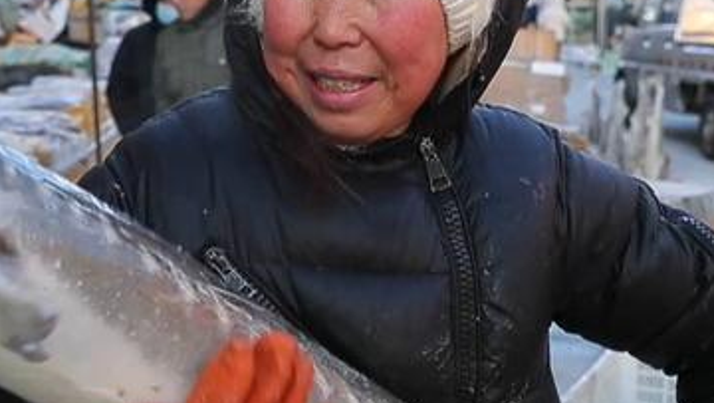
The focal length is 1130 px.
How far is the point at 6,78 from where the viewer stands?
12082mm

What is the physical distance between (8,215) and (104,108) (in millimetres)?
8752

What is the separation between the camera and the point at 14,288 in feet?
3.74

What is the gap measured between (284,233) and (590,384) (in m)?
2.87

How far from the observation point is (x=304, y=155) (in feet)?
4.97

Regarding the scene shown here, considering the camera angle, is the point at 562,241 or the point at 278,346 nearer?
the point at 278,346

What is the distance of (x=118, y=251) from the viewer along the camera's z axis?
4.16 ft

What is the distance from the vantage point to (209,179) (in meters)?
1.54

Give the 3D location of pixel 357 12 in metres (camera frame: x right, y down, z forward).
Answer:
(0.00, -0.25, 1.49)

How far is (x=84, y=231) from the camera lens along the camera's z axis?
1249mm

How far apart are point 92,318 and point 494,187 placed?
63 centimetres

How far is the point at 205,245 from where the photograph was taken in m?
1.51

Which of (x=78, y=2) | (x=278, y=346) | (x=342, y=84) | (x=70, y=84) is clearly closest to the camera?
(x=278, y=346)

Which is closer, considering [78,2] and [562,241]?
[562,241]

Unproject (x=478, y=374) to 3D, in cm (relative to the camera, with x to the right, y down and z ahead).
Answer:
(16, 24, 159)

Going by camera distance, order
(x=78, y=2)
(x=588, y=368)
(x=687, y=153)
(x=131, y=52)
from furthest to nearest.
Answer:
1. (x=78, y=2)
2. (x=687, y=153)
3. (x=131, y=52)
4. (x=588, y=368)

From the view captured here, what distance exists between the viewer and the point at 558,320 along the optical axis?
1798mm

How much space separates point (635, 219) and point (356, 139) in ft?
1.48

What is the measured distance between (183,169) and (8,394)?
1.26 feet

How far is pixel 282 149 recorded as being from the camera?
1530 mm

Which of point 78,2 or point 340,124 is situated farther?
point 78,2

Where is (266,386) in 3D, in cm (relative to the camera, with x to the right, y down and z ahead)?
(-10, 19, 119)

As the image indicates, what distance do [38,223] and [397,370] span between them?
581mm
